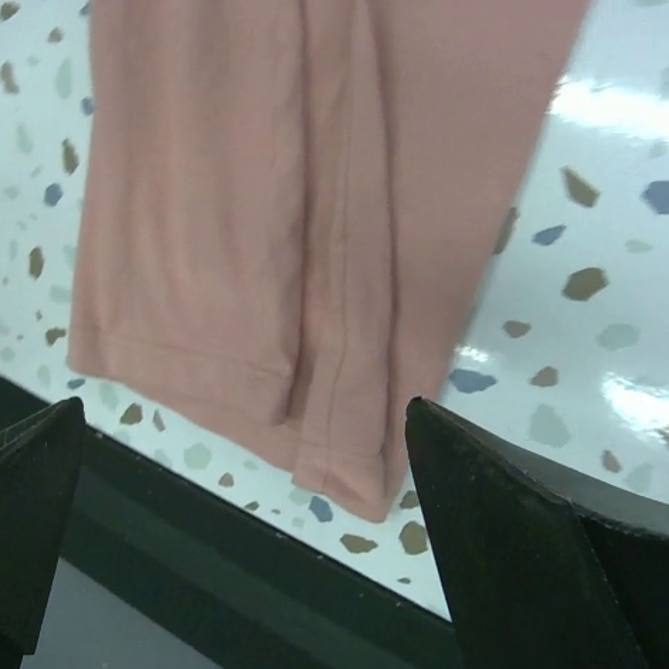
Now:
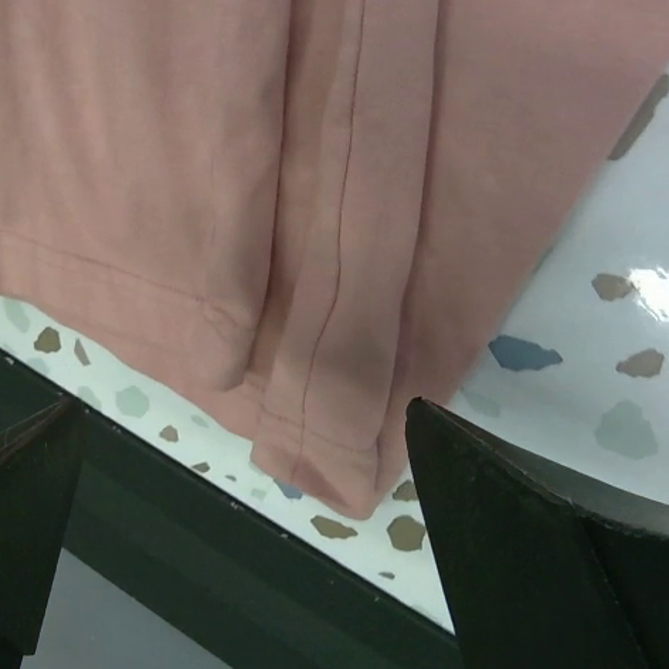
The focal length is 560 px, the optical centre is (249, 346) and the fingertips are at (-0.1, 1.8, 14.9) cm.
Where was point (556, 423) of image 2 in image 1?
[502, 427]
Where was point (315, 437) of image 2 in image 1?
[338, 452]
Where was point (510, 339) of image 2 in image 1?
[462, 371]
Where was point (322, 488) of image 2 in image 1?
[345, 491]
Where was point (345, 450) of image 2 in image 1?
[359, 457]
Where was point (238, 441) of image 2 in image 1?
[282, 476]
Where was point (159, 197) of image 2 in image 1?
[224, 299]
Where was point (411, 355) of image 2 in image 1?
[398, 388]
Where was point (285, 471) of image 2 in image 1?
[318, 482]
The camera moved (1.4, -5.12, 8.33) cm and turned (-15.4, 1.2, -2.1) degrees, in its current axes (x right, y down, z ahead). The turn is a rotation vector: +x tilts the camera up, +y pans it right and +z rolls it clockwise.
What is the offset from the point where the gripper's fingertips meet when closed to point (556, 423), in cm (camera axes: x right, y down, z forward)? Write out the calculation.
Match in image 1: (502, 427)
Lens distortion: small
With the camera's turn undone = (502, 427) rotated by (15.4, -1.2, 2.1) degrees = (487, 284)
Shift in y = 284 - 423 = -139 px
Pixels from centre = 284 - 346 = -62 px
Depth = (focal length * move down - pixels from centre * move ahead) / shift = (560 * (-5.12) - (-62) * 8.33) / (-139) = (-2867.2 - (-516.46)) / (-139) = -2350.74 / (-139) = 16.9 cm
Right of the camera: about 9.4 cm
Down from the camera: about 2.4 cm
From the fingertips = (right, down, depth) - fingertips = (9.4, 2.4, 16.9) - (-0.1, 1.8, 14.9) = (9.5, 0.6, 2.0) cm
Between the fingers? no
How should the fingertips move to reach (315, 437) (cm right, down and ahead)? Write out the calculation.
Match in image 1: (338, 452)
Lens distortion: small
With the camera's turn undone = (338, 452) rotated by (15.4, -1.2, 2.1) degrees = (324, 303)
Shift in y = 303 - 437 = -134 px
Pixels from centre = 303 - 346 = -43 px
Depth = (focal length * move down - pixels from centre * move ahead) / shift = (560 * (-5.12) - (-43) * 8.33) / (-134) = (-2867.2 - (-358.19)) / (-134) = -2509.01 / (-134) = 18.7 cm
Right of the camera = (x - centre x) * depth / focal length = (315 - 249) * 18.7 / 560 = 2.2 cm
Down from the camera = (y - centre y) * depth / focal length = (437 - 346) * 18.7 / 560 = 3.0 cm
From the fingertips = (right, down, depth) - fingertips = (2.2, 3.0, 18.7) - (-0.1, 1.8, 14.9) = (2.3, 1.2, 3.8) cm
Between the fingers? no
